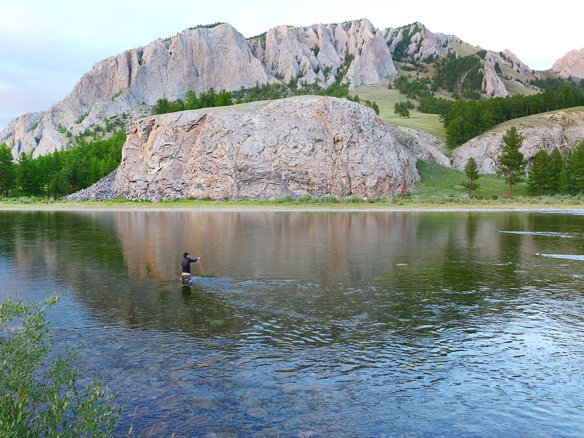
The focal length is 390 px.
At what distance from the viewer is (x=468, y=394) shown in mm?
7365

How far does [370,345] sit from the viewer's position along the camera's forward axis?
9.78m

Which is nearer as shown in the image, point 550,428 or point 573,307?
point 550,428

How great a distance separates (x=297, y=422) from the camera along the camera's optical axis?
654 cm

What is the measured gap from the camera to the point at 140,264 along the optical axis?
20299mm

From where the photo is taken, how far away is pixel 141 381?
8036 millimetres

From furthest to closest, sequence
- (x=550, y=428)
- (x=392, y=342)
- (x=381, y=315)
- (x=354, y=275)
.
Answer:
(x=354, y=275) → (x=381, y=315) → (x=392, y=342) → (x=550, y=428)

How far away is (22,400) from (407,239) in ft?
88.1

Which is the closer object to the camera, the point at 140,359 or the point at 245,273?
the point at 140,359

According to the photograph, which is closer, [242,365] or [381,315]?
[242,365]

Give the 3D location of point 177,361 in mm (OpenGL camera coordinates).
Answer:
(-2638, -3268, -8938)

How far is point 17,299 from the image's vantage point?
1368 centimetres

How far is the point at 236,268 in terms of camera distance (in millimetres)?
19395

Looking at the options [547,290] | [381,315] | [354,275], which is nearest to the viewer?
[381,315]

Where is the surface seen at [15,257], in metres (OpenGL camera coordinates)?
(-15.83, -2.19, -22.43)

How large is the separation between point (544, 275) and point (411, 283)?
6518 mm

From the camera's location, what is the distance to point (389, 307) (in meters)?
12.9

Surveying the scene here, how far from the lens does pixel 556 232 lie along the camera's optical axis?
32.6m

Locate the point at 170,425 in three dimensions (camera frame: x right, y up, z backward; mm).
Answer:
(-2032, -3456, -6493)

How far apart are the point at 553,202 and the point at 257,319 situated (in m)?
78.2

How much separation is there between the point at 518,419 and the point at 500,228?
3355 centimetres

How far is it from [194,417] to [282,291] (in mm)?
8454

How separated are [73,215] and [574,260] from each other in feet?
195
